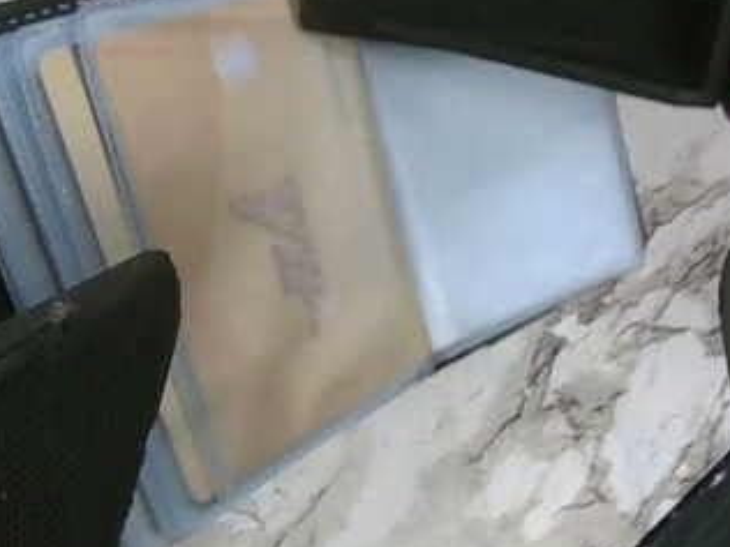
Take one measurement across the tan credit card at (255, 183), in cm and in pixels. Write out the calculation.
True size ~ 8.5 cm
Opposite edges: (211, 9), (318, 430)
Size in pixels = sqrt((318 - 211)**2 + (430 - 9)**2) = 434 px
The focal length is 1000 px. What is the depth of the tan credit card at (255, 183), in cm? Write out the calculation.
Distance = focal length * true size / size in pixels = 1000 * 8.5 / 434 = 19.6 cm
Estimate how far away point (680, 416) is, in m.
0.297
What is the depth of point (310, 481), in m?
0.215
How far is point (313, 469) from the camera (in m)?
0.216
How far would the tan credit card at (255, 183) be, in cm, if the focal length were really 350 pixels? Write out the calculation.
Distance = focal length * true size / size in pixels = 350 * 8.5 / 434 = 6.9 cm
